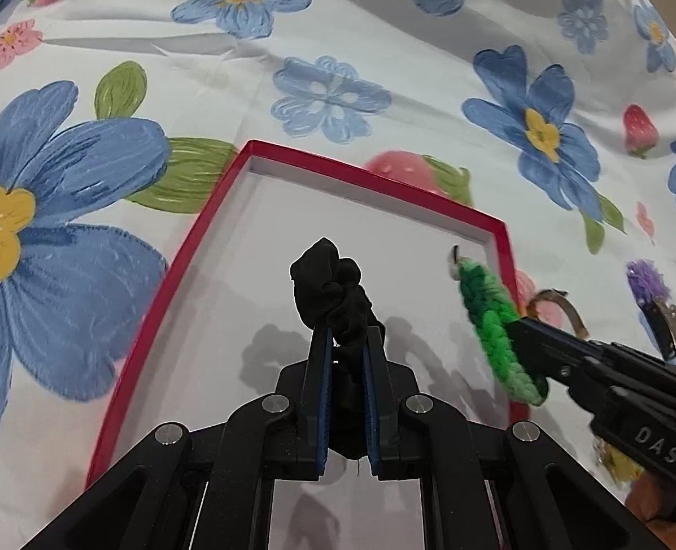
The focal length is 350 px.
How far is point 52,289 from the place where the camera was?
14.8 centimetres

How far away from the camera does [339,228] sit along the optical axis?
0.242 m

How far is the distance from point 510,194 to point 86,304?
0.360 m

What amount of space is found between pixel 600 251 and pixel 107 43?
22.86 inches

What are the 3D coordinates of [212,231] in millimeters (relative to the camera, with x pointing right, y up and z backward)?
(-79, 26, -208)

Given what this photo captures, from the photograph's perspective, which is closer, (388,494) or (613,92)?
(388,494)

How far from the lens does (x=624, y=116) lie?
0.418 meters

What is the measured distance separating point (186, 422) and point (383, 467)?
124 mm

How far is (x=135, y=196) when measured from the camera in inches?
7.55

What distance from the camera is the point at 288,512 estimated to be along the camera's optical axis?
0.143 m

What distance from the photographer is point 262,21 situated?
0.899 ft

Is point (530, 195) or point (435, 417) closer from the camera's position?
point (435, 417)

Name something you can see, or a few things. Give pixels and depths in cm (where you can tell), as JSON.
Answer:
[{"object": "red-rimmed box", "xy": [305, 156], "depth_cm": 24.4}, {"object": "purple hair clip", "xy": [655, 294]}, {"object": "black scrunchie", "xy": [330, 286], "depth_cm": 12.4}]

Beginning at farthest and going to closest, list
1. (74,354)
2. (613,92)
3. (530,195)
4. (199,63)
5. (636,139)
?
(636,139) > (613,92) > (530,195) > (199,63) > (74,354)

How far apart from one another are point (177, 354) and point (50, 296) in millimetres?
85

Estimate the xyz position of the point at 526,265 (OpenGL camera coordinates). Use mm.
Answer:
(167, 6, -278)

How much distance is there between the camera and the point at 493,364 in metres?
0.147

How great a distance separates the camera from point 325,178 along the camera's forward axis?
253 millimetres
